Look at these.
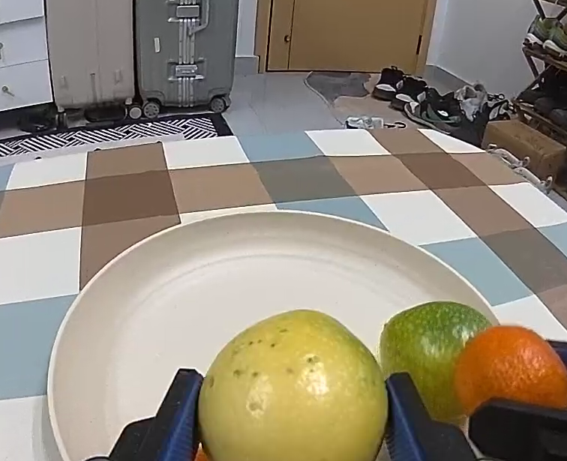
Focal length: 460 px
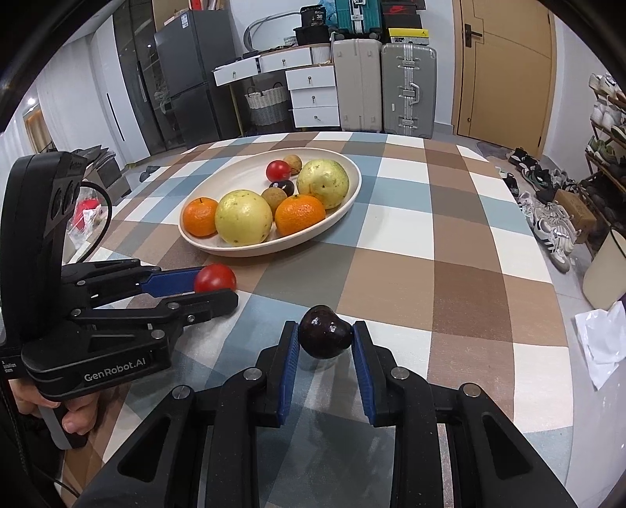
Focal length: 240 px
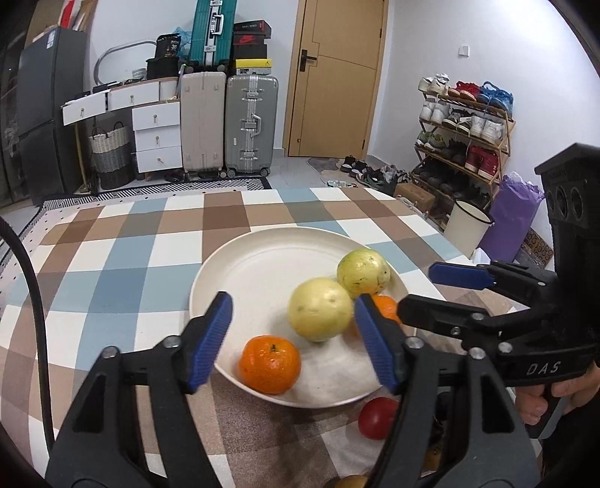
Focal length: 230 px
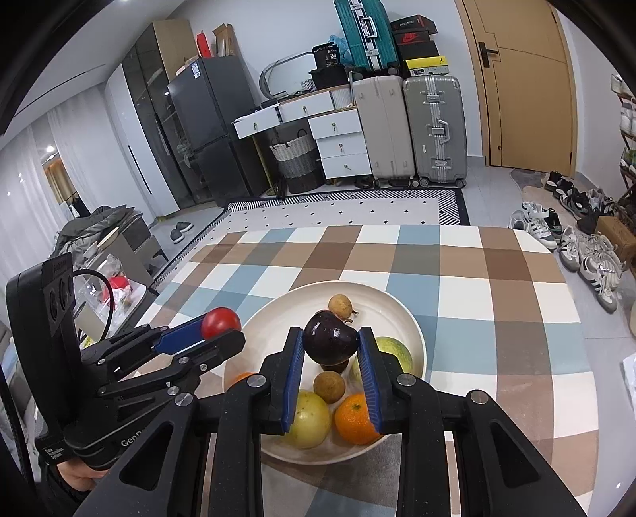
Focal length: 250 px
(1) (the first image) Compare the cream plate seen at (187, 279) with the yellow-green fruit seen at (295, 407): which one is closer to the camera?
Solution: the yellow-green fruit
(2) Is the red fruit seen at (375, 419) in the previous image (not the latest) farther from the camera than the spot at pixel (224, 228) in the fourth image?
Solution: no
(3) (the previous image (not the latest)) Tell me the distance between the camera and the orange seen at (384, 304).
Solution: 19.1 cm
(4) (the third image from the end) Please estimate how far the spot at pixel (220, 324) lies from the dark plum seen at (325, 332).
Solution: 10.0 cm
